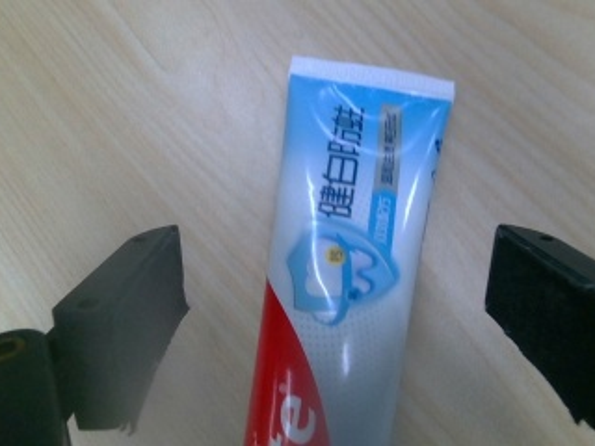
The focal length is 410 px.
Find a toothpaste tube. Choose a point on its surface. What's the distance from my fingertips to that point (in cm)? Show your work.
Where the fingertips would meet: at (330, 246), depth: about 11.2 cm
Toothpaste tube: at (367, 114), depth: about 13.5 cm
Forward = object depth - fingertip depth = 13.5 - 11.2 = 2.3 cm
Right of the fingertips: about 1.4 cm
Down from the fingertips: about -4.3 cm
Total distance = sqrt(forward^2 + right^2 + down^2) = sqrt(2.3^2 + 1.4^2 + (-4.3)^2) = 5.1 cm
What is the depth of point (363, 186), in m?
0.13
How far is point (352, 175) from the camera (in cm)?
12.8
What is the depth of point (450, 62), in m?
0.15
